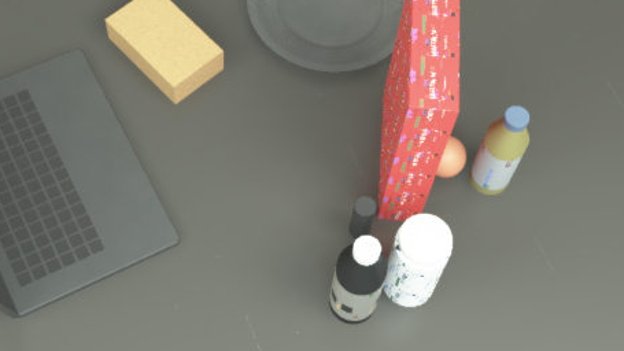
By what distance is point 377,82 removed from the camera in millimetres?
1456

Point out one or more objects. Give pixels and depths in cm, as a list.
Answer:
- bottle (501, 151): 128.2 cm
- plate (328, 2): 150.8 cm
- box (165, 44): 140.8 cm

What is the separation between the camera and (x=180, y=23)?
142.4cm

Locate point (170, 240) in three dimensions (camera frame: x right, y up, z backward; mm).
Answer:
(-180, -83, -1318)

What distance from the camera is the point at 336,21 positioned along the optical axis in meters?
1.494

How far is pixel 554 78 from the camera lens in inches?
58.12

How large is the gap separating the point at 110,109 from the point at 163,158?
4.00 inches

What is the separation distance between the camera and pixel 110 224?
52.12 inches

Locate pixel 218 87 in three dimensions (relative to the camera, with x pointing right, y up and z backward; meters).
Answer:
(-0.130, 0.124, -1.438)

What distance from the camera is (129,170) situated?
53.51 inches

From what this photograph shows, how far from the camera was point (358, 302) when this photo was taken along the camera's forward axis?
122.1 centimetres

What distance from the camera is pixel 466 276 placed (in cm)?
133.3
